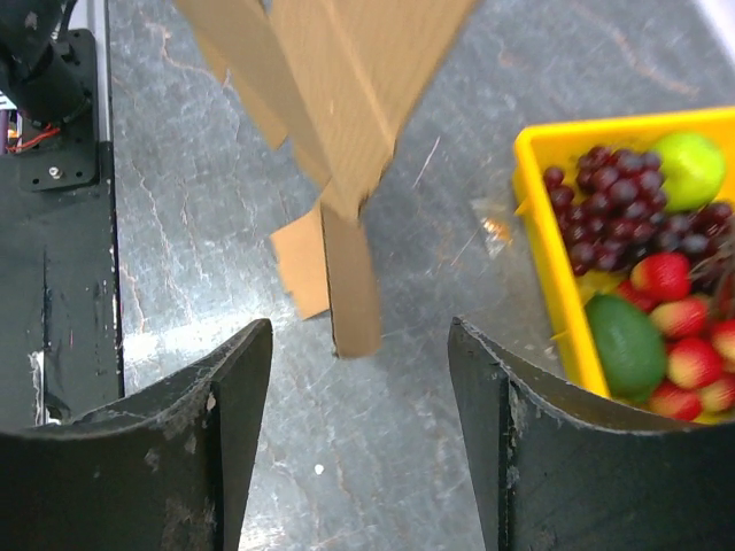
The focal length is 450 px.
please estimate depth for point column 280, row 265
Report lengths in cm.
It's roughly 41.6cm from the lens.
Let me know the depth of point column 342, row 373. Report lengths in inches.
Depth: 15.3in.
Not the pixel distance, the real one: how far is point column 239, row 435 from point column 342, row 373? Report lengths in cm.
~28.5cm
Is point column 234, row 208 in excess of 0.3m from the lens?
yes
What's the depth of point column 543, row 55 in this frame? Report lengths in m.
Depth: 0.515m.
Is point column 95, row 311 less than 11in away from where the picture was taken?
no
